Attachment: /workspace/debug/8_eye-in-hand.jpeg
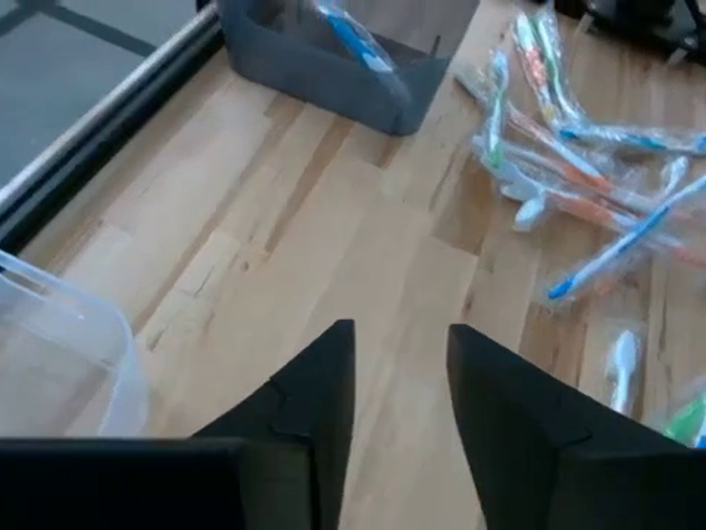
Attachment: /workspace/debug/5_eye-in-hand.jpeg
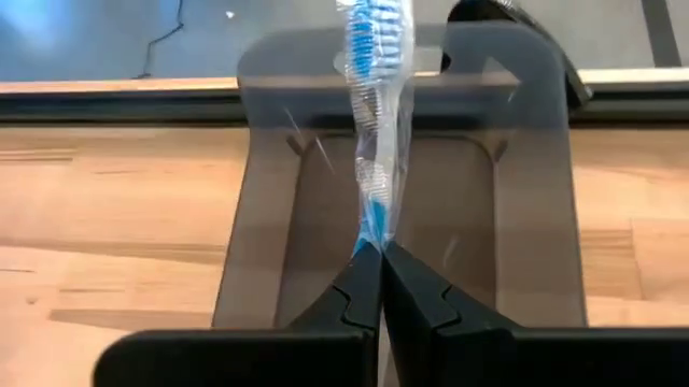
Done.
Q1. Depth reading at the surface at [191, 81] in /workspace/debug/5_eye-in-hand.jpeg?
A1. 9.9 in

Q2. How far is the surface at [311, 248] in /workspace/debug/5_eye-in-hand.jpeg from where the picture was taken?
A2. 8.2 in

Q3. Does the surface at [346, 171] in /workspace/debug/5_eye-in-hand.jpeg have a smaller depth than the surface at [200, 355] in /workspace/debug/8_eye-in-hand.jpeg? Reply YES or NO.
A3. YES

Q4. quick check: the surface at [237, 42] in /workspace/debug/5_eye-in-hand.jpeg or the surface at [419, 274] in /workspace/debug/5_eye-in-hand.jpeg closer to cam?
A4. the surface at [419, 274] in /workspace/debug/5_eye-in-hand.jpeg

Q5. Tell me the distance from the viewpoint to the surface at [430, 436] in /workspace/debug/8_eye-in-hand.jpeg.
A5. 11.0 in

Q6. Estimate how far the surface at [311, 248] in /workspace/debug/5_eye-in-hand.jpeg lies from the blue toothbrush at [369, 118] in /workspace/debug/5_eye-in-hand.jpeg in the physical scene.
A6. 4.9 in

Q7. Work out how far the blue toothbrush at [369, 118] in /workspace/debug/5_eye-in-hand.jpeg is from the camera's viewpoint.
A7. 4.0 in

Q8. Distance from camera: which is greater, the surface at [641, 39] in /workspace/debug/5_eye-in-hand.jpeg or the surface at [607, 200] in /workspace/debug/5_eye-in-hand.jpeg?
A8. the surface at [641, 39] in /workspace/debug/5_eye-in-hand.jpeg

